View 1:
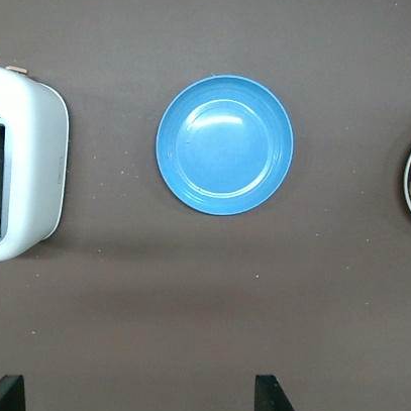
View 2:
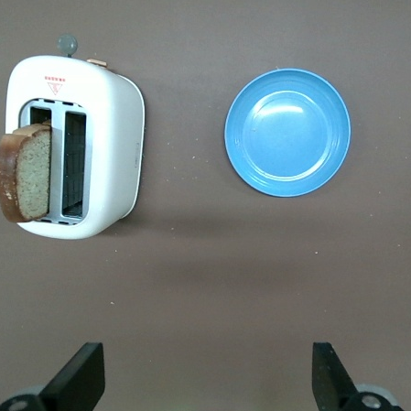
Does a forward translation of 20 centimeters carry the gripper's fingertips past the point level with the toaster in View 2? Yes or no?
No
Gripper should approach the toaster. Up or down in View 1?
Up
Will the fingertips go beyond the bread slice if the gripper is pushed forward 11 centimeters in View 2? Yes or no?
No
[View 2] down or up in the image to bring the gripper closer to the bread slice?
Up
